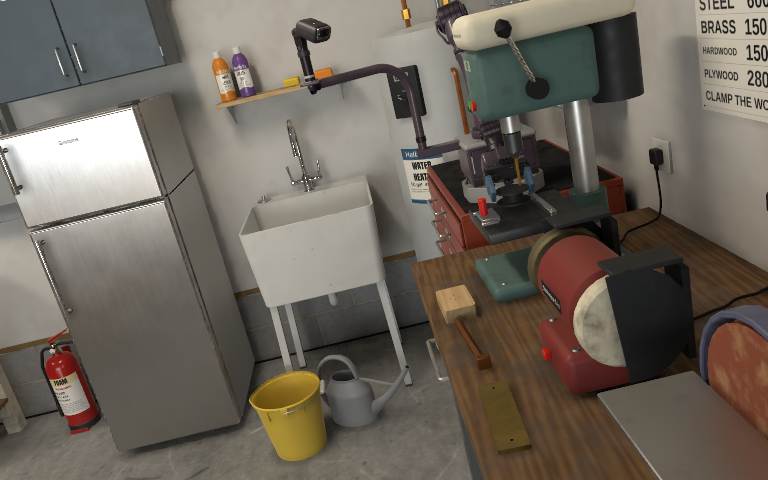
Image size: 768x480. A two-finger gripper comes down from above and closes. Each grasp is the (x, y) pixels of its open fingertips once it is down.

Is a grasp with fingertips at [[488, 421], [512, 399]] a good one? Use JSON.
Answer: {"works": false, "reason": "too_narrow"}

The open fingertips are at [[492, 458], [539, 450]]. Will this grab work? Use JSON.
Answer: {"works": false, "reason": "slips"}

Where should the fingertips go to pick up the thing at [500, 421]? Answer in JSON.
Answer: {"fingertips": [[481, 420], [524, 411]]}

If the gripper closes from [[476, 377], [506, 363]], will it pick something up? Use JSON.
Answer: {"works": false, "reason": "misses"}

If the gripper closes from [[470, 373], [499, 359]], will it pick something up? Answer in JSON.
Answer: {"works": true}

